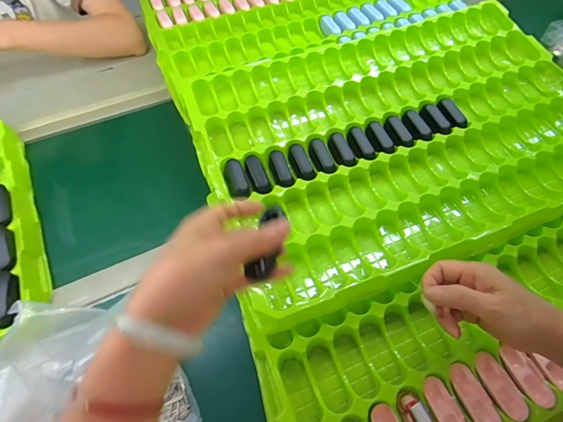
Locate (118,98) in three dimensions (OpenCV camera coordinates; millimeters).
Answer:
(-309, -218, 686)

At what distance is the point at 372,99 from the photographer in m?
0.542

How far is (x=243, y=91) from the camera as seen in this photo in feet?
1.795

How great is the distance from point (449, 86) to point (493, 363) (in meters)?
0.405

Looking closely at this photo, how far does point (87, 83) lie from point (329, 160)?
1.720ft

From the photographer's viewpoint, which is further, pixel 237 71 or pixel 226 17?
pixel 226 17

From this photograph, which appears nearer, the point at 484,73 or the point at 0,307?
the point at 0,307

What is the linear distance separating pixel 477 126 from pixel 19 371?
0.593 metres

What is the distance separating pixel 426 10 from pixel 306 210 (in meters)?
0.475

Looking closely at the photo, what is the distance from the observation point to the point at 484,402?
0.331m

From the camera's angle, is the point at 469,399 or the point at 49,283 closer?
the point at 469,399

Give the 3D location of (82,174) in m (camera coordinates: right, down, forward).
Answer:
(-0.541, -0.103, 0.997)

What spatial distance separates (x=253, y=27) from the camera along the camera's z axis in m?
0.680

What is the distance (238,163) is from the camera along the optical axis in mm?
464

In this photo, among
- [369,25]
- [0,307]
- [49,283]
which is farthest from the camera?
[369,25]

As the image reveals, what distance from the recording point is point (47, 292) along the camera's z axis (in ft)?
1.465

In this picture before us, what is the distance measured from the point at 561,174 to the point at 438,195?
19.9cm

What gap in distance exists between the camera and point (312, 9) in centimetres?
69.8

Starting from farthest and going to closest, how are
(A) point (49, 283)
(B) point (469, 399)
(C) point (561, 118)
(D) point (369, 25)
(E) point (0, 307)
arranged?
(D) point (369, 25) > (C) point (561, 118) > (A) point (49, 283) > (E) point (0, 307) > (B) point (469, 399)

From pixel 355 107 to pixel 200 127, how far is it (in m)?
0.243

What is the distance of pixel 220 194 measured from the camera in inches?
17.29

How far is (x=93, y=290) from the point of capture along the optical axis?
422 millimetres

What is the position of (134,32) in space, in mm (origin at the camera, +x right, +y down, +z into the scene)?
(-288, -356, 707)
